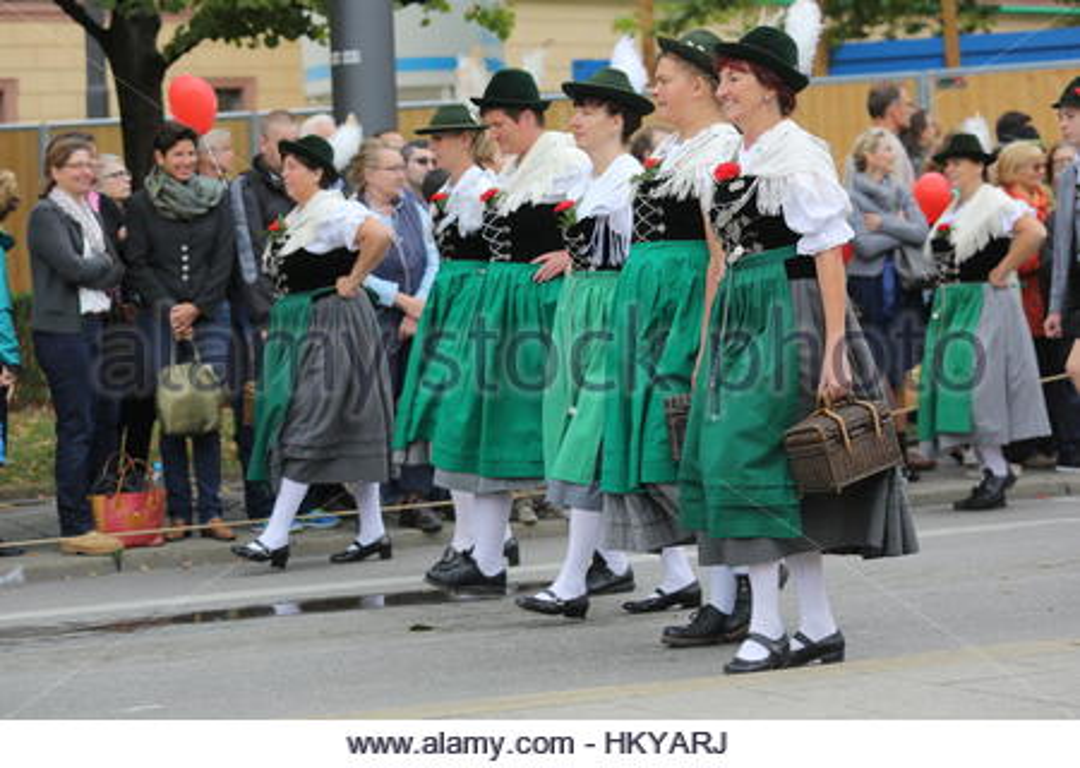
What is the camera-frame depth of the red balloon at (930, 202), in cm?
1528.1
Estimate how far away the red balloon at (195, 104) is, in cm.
1396.1
